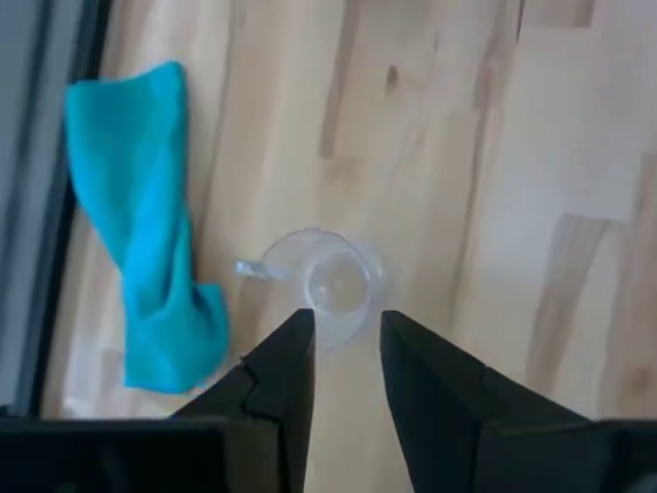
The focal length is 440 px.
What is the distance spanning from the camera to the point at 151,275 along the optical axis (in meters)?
0.353

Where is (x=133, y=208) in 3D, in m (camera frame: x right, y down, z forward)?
(-0.172, -0.033, 0.382)

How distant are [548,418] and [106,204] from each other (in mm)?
396

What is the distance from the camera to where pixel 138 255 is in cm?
36.1

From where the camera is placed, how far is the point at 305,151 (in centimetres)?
35.8

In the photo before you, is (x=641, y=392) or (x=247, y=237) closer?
(x=641, y=392)

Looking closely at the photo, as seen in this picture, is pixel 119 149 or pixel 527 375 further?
pixel 119 149

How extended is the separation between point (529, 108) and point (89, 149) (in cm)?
35.3

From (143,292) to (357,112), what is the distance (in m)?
0.223

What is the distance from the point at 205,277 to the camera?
371 mm

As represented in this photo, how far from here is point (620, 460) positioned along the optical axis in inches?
1.44

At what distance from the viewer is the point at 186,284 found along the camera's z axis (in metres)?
0.348

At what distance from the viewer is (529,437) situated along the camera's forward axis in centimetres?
4.8

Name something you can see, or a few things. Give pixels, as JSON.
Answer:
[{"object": "clear cup", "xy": [331, 285]}]

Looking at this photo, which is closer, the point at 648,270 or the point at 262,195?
the point at 648,270

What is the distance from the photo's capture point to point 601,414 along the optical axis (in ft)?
0.965

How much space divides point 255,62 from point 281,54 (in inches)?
0.94

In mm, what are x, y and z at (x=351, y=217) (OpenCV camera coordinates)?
(17, -23, 344)
